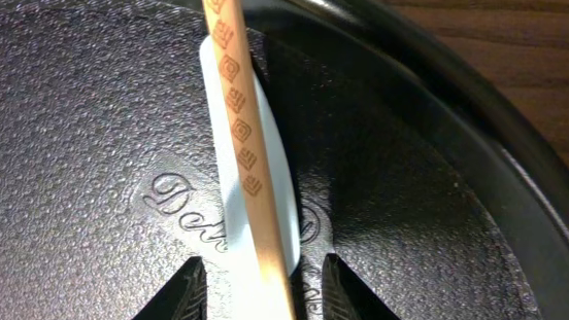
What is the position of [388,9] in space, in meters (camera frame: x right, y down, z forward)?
(0.022, -0.033, 0.074)

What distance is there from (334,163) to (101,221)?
8.2 centimetres

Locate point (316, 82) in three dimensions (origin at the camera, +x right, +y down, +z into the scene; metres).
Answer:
(0.009, -0.022, 0.095)

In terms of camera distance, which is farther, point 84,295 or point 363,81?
point 84,295

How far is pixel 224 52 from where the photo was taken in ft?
0.256

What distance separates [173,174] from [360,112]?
0.061 metres

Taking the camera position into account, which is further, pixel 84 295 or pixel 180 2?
pixel 84 295

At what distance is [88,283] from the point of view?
0.393ft

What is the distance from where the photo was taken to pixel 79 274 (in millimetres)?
119

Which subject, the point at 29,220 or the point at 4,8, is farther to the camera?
the point at 29,220

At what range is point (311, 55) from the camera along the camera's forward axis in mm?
93

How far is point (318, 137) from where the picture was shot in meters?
0.099

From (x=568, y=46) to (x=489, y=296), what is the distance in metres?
0.075

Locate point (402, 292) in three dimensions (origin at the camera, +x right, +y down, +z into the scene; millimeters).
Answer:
(38, 43, 110)

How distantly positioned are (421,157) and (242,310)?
77 millimetres

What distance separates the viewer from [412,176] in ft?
0.330

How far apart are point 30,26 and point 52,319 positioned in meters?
0.109

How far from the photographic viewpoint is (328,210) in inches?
4.14

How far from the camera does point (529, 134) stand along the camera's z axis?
0.256ft

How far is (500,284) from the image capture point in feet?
0.346

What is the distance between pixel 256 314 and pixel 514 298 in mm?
81
